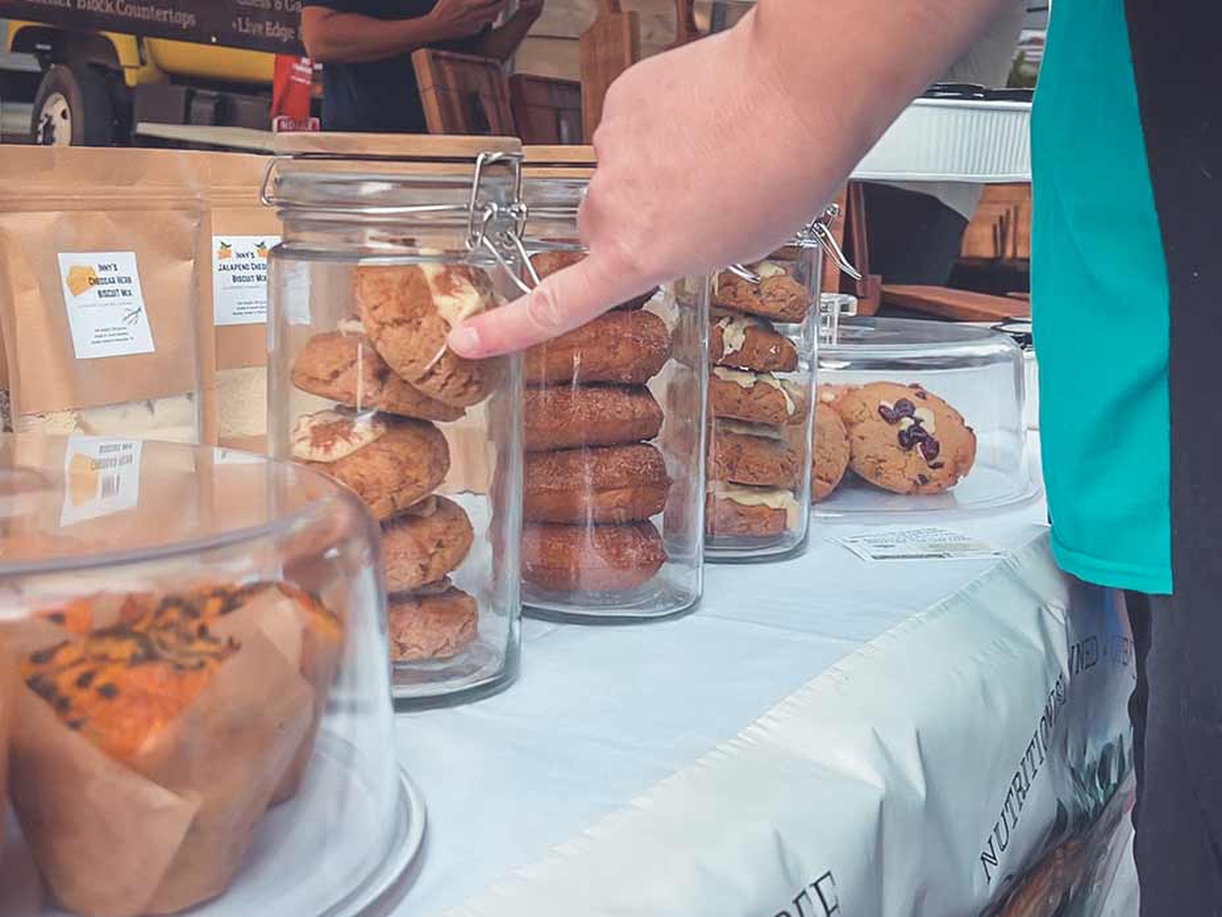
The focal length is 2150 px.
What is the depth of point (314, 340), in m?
1.042
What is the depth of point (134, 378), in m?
1.234
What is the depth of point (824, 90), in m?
0.886
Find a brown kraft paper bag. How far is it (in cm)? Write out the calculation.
Pixel: (98, 290)
Edge pixels: (69, 150), (129, 435)
Size in pixels = √((129 − 69)² + (435 − 150)²) = 291 px
True size ≈ 16.5 cm
Depth = focal length × true size ÷ size in pixels = 2150 × 16.5 ÷ 291 = 121.9 cm
